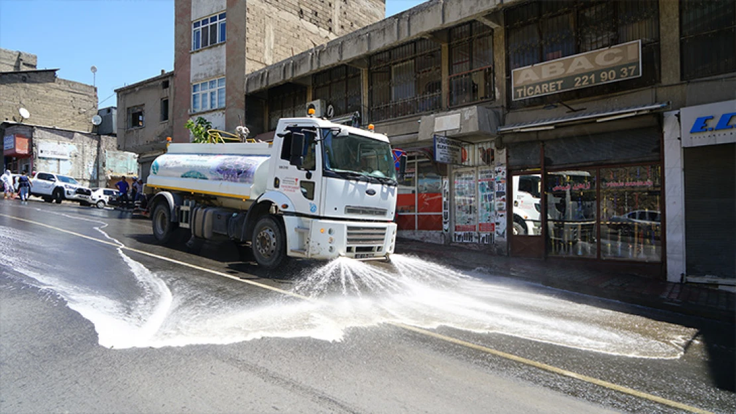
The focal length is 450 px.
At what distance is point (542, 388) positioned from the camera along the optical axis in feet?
13.5

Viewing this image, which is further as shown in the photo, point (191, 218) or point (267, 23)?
point (267, 23)

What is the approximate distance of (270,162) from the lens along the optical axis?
932 cm

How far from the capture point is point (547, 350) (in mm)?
5141

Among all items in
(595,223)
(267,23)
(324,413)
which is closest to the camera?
(324,413)

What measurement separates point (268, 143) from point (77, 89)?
43.7m

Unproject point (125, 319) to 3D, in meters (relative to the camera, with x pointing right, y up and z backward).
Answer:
(-2.82, -1.31, -5.27)

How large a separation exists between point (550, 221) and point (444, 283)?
5.42m

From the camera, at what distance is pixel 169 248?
35.7 ft

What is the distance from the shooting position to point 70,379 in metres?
3.76

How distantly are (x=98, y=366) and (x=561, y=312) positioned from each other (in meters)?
6.30

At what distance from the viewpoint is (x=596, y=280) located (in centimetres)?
1042

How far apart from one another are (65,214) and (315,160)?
14037 mm

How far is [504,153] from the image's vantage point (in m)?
13.9

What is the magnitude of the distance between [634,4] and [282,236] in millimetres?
10634

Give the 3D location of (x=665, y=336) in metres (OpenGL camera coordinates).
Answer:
(4.09, -1.78, -6.23)

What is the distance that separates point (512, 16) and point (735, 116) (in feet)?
22.0

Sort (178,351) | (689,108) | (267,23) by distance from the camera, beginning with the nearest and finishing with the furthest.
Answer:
(178,351) < (689,108) < (267,23)

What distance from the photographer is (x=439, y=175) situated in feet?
51.9

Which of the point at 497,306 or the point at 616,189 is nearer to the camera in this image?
the point at 497,306

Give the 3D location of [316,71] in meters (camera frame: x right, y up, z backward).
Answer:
(-2.16, 5.69, -19.05)

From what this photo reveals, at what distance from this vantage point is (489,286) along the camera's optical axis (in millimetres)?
9102

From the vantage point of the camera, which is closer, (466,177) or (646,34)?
(646,34)
